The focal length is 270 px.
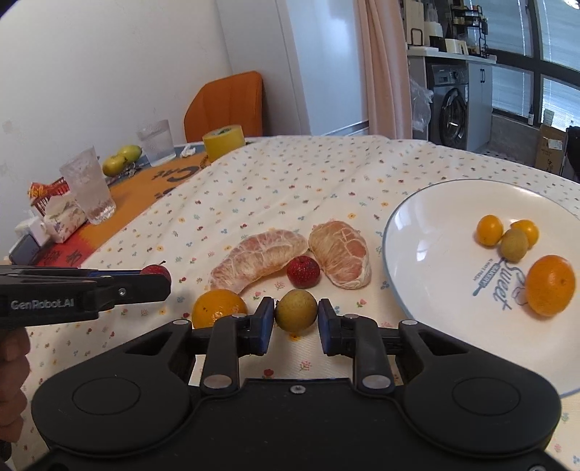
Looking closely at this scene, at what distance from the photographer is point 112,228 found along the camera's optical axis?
362mm

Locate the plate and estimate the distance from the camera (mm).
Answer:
(417, 253), 187 mm

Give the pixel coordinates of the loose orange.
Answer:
[218, 311]

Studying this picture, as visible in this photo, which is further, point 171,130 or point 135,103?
point 171,130

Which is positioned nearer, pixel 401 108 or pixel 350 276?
pixel 350 276

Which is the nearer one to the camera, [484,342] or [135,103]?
[484,342]

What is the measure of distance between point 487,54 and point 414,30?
1225 mm

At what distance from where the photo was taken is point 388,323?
164 mm

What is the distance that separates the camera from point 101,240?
34.0cm

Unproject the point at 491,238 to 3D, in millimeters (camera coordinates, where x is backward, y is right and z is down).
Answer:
(-182, 160, -1)

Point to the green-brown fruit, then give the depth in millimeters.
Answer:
(295, 311), 135 millimeters

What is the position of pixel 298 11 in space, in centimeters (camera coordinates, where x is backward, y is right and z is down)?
(-68.1, 0.1, -78.6)

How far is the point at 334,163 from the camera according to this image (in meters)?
0.38

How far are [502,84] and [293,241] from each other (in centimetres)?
278.9

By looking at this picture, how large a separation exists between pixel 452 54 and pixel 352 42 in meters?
0.87

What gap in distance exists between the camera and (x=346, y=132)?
1047 mm

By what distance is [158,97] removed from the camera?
1.00 metres

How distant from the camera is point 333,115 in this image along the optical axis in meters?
0.97

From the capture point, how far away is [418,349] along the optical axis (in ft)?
0.23

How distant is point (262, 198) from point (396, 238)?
19.2cm
